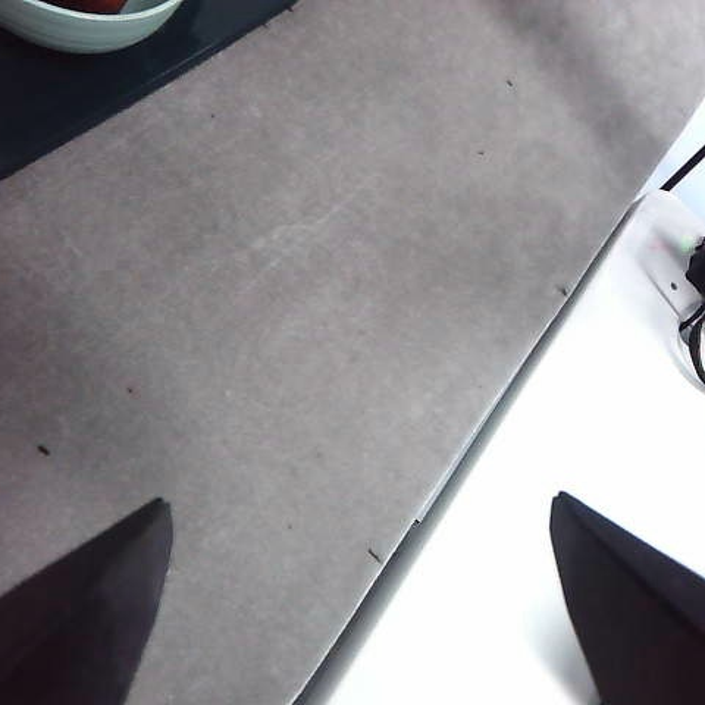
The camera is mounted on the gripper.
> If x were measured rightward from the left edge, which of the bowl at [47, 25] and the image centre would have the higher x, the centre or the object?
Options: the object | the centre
the centre
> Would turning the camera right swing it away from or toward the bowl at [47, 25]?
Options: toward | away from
away from
